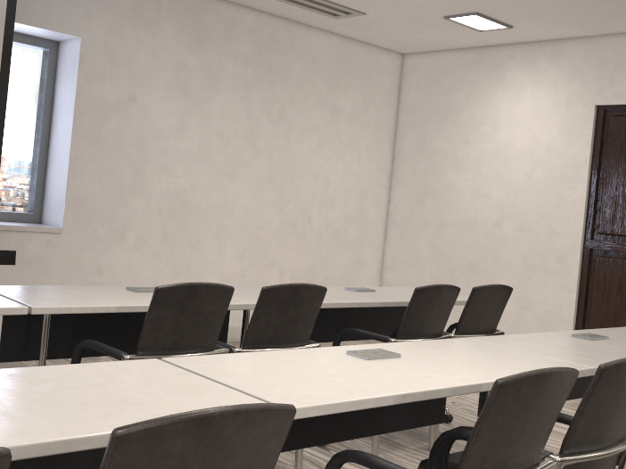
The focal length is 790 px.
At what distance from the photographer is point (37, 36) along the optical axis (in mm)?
5874

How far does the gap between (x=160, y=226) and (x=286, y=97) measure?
1735 millimetres

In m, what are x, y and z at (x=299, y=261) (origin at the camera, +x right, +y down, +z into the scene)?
(-0.13, 0.25, 7.48)

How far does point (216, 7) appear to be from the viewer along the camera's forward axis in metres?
6.56

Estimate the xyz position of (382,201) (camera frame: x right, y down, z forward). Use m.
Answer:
(0.71, -0.35, 8.20)

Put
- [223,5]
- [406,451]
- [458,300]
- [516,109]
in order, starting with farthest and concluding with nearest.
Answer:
[516,109] > [223,5] > [458,300] > [406,451]

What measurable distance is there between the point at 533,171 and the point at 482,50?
4.31 ft

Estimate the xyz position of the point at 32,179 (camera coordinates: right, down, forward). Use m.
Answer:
(-2.17, -0.42, 6.06)

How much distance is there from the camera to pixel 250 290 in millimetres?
4304

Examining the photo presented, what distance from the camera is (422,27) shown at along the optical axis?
693cm

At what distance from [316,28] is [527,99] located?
2042 mm

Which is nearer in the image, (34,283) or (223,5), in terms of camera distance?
(34,283)

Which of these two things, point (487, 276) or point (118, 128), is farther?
point (487, 276)

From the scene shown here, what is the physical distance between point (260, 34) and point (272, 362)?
195 inches

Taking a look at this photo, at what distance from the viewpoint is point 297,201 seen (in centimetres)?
739

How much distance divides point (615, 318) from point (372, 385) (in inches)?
189

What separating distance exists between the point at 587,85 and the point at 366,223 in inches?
99.0

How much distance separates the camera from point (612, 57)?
6.56 metres

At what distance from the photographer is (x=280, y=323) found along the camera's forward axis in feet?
11.3

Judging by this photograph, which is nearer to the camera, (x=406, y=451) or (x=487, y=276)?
(x=406, y=451)

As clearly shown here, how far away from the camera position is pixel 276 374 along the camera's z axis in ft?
7.53

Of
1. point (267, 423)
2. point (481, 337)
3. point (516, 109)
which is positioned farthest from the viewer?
point (516, 109)

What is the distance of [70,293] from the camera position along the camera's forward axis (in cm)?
347
